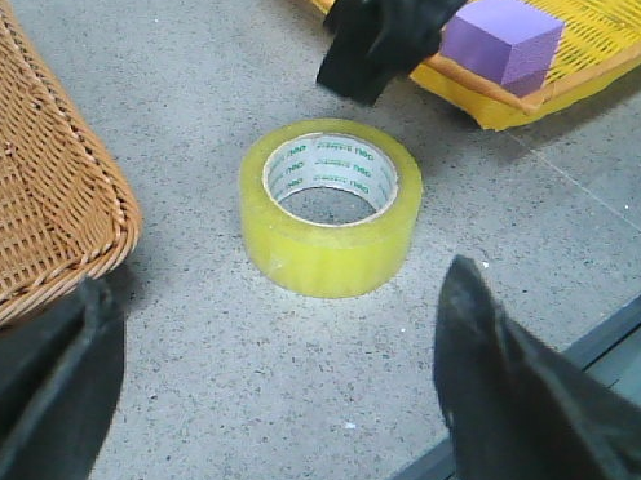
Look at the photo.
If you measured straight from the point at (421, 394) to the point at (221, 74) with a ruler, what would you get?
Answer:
31.0 cm.
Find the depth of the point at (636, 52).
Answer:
45.0 cm.
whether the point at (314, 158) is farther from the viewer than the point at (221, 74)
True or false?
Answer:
False.
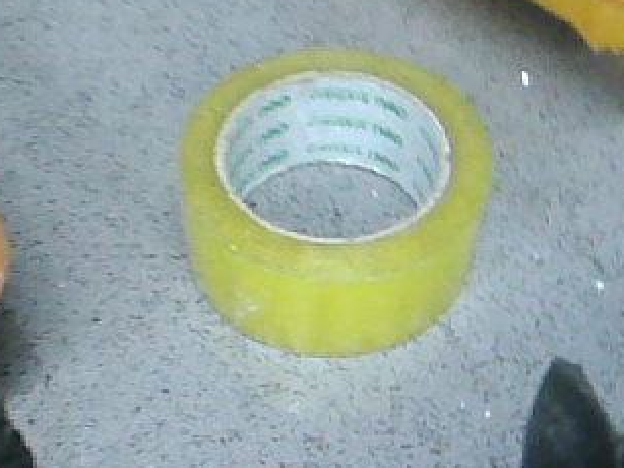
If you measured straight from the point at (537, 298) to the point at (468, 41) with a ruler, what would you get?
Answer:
14.0 cm.
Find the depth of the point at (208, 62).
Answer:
44.5 cm.
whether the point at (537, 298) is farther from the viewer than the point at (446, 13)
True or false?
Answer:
False.
